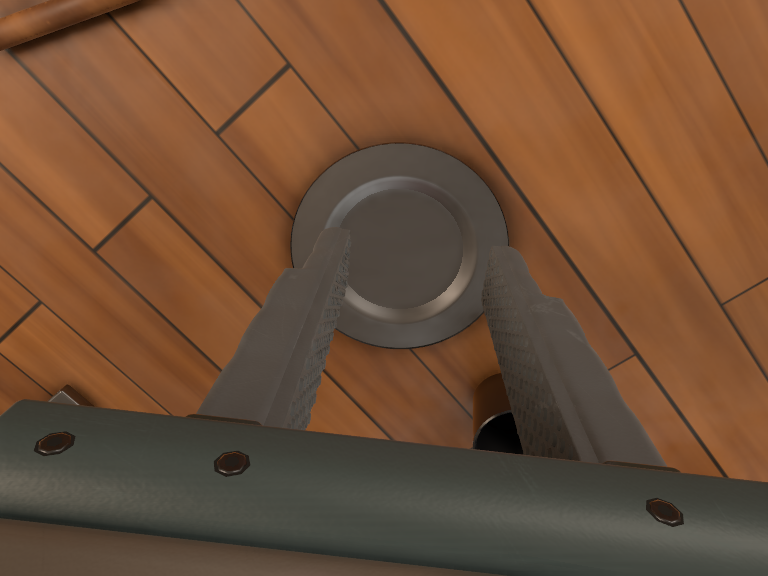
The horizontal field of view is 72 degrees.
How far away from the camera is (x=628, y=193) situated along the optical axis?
1.035 ft

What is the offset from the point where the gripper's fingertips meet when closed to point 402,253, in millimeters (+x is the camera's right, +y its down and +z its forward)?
(-1, -13, 125)

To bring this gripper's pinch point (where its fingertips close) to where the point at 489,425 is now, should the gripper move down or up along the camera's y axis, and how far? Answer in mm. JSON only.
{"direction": "down", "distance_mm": 108}

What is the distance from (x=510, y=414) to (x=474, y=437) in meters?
0.053

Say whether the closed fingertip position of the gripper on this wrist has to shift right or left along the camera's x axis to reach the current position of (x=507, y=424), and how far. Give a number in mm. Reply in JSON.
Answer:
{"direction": "right", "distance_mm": 75}

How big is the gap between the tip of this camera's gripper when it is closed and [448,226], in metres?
0.123

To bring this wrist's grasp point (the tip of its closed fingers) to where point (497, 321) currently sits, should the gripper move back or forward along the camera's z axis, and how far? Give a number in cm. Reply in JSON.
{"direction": "back", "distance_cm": 3.4}

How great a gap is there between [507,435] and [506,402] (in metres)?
0.055

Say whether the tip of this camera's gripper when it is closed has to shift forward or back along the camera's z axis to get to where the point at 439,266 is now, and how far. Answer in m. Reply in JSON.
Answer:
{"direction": "forward", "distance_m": 0.128}

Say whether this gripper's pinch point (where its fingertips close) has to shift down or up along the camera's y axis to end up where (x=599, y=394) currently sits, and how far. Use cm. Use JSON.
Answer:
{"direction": "down", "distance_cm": 3.2}

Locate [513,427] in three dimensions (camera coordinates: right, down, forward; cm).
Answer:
(9.3, 10.0, 37.9)

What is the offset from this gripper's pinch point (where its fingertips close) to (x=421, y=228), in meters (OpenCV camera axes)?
(0.010, -0.028, 0.118)

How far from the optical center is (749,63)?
0.284 meters

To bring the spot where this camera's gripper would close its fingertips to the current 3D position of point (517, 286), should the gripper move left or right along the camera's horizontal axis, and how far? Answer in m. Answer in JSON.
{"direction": "right", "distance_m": 0.029}

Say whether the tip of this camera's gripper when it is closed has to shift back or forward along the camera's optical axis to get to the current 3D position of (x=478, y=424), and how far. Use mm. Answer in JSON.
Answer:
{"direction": "forward", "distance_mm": 127}

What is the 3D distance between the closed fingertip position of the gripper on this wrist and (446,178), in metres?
0.116

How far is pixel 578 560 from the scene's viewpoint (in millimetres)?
62

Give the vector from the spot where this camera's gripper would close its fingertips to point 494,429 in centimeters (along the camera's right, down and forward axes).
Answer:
(6.6, 11.0, 17.1)

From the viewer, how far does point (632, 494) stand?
0.240ft

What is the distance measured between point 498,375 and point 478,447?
0.168 ft
